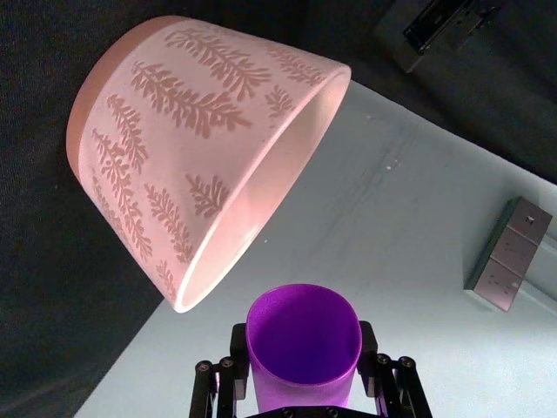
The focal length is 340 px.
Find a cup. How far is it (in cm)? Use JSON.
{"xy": [197, 121], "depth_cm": 11.0}
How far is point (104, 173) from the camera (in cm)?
12.7
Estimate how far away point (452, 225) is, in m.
0.807
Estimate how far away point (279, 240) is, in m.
0.771
